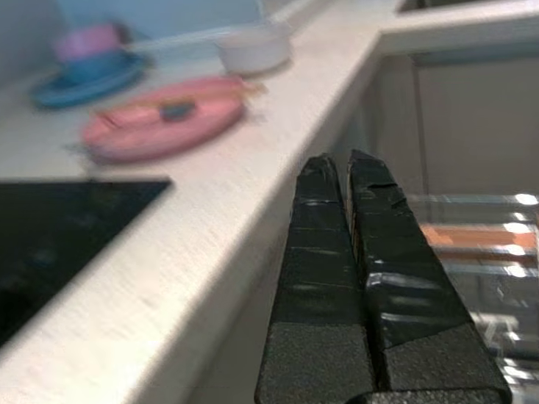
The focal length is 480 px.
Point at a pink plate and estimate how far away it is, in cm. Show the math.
Location: (129, 136)
Edge pixels: (86, 148), (240, 97)
Apparent span = √((240 − 86)² + (148 − 97)²) = 162 px
Actual span ≈ 17.4 cm
Distance from the camera = focal length × actual span / apparent span = 480 × 17.4 / 162 = 51.6 cm
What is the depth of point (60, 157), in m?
0.54
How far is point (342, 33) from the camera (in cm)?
79.1
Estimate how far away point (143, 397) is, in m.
0.24
